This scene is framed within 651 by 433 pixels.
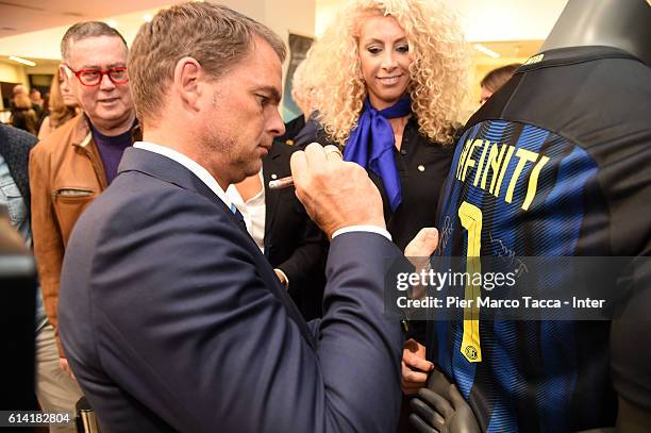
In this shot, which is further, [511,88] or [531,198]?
[511,88]

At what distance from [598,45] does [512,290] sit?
441mm

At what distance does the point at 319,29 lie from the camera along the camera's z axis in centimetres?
914

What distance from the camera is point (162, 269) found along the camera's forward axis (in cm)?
66

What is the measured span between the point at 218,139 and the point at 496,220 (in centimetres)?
50

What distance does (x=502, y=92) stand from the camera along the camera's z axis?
3.33ft

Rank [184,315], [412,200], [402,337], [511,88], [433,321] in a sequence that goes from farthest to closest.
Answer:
[412,200]
[433,321]
[511,88]
[402,337]
[184,315]

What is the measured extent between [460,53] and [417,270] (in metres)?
1.25

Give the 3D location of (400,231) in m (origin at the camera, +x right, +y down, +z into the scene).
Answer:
(0.26, 0.05, 1.82)

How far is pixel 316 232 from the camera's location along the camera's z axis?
2.07 metres

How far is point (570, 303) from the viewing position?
81 cm

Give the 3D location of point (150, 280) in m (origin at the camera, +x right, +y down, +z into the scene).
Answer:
(-0.22, 0.08, 0.66)

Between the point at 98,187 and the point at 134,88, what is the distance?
1.19 meters

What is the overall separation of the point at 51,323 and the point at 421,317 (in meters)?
1.52

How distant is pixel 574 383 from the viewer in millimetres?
813

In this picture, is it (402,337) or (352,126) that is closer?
(402,337)

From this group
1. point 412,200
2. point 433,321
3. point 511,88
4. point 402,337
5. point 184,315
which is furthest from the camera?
point 412,200

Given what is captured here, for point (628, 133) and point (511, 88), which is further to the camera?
point (511, 88)

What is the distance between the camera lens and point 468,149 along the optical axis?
1.06 metres

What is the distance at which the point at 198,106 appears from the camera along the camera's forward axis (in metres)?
0.85

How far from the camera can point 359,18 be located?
6.52ft

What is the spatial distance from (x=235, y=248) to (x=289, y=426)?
0.80 ft

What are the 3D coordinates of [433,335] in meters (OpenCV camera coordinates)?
(0.25, 0.28, 1.20)
